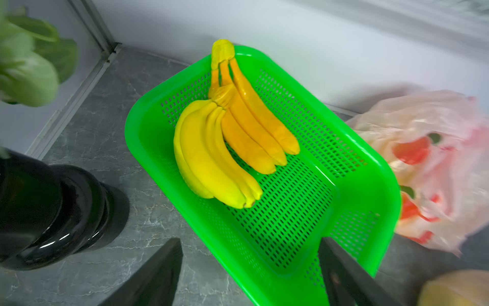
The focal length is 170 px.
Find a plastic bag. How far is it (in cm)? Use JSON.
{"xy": [426, 131], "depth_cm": 25.7}
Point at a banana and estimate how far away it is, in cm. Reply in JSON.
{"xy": [218, 183], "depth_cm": 21.8}
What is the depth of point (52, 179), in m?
0.17
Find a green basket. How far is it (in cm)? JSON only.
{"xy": [331, 194], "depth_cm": 33.5}
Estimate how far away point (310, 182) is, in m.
0.34
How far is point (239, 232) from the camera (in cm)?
28.7
